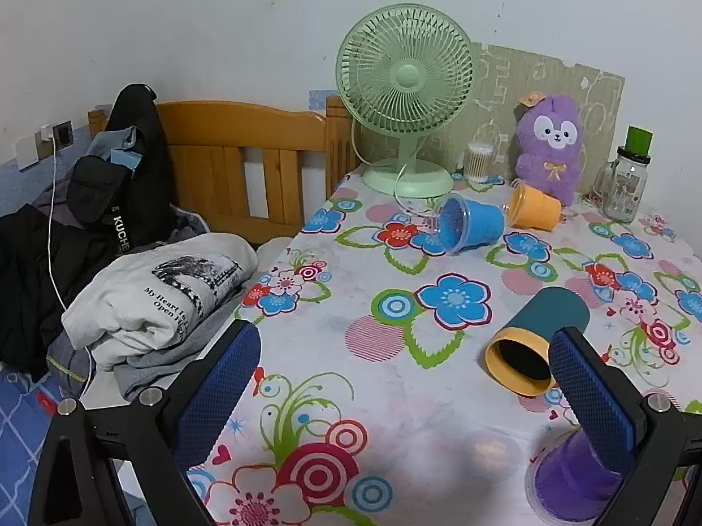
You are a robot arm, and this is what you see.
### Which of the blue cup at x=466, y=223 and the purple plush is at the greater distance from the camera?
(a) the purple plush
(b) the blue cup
(a)

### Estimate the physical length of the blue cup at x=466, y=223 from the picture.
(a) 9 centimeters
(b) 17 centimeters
(a)

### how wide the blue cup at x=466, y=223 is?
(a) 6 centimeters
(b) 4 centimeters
(a)

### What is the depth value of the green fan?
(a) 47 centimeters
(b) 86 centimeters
(a)

